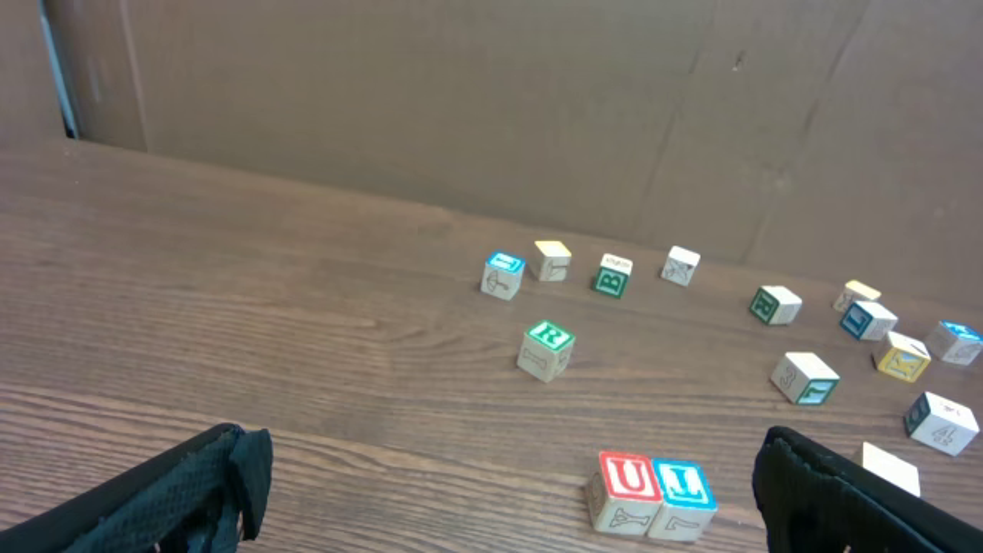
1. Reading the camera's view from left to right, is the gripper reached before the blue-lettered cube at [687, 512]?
yes
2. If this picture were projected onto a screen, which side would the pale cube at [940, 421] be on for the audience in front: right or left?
right
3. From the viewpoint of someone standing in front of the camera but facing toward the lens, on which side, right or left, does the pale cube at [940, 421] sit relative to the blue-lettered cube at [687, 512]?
left
